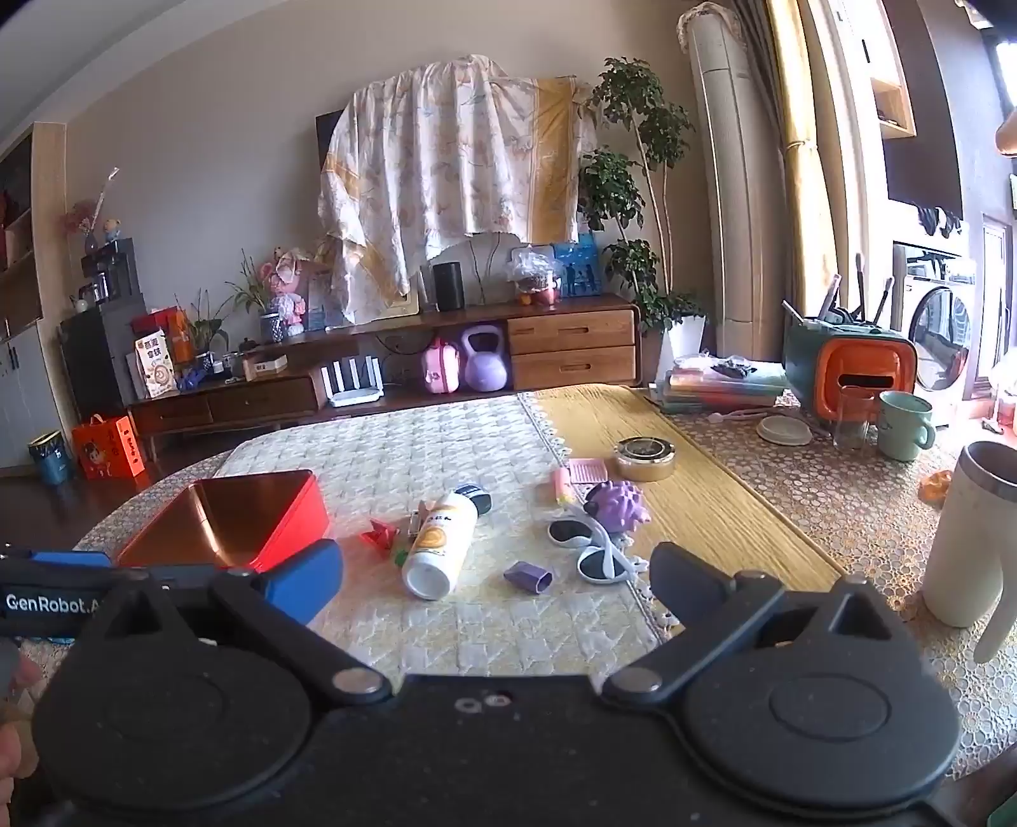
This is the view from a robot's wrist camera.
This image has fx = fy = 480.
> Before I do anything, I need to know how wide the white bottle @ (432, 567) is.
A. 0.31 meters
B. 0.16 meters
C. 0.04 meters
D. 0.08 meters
C
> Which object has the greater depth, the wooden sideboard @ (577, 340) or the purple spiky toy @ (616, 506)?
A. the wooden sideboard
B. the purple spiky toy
A
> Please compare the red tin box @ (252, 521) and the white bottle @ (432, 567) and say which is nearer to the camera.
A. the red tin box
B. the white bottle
B
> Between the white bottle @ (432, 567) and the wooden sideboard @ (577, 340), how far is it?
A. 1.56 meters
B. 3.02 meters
A
